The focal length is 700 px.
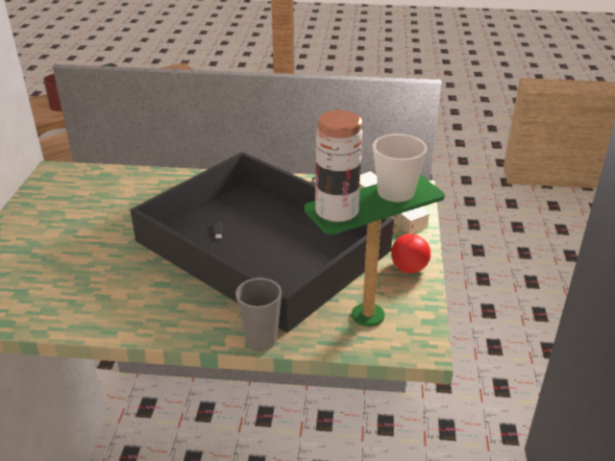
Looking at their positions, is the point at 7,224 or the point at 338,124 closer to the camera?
the point at 338,124

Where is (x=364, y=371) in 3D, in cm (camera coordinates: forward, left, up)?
(111.5, -9.1, -22.4)

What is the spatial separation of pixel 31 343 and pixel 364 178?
29.07 inches

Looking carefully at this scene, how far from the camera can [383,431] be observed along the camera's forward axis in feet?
6.983

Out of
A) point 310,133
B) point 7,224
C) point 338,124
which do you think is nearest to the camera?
point 338,124

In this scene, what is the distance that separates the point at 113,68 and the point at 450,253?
1.633 meters

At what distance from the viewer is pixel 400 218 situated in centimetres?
140.7

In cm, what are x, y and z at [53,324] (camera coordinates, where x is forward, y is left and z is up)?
(118.9, 42.8, -15.8)

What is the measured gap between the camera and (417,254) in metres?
1.257

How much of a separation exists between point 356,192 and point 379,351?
0.949 feet

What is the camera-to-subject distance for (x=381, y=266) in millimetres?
1316

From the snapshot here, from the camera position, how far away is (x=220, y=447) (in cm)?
208.4

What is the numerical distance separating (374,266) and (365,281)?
37 millimetres

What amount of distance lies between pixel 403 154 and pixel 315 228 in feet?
1.232

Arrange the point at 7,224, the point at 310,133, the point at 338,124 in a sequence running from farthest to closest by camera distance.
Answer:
the point at 310,133 > the point at 7,224 > the point at 338,124

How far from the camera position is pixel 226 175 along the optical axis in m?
1.501

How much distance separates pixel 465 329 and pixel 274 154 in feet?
3.599

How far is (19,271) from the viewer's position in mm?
1305

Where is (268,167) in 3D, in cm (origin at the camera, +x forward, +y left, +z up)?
(147.5, 8.1, 13.2)

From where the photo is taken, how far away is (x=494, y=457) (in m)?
2.050

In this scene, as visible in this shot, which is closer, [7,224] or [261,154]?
[7,224]

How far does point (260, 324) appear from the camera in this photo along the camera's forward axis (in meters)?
1.092
